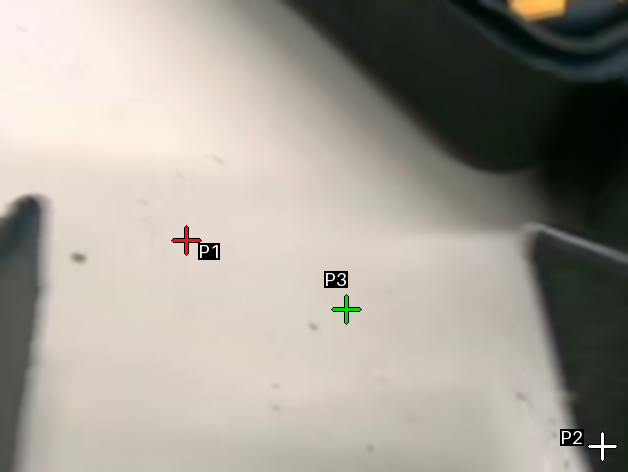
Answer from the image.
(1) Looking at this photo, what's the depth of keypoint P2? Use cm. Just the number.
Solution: 8.3
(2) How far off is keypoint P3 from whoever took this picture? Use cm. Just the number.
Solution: 12.4
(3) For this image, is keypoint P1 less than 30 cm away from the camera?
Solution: yes
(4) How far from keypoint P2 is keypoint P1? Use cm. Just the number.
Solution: 7.4
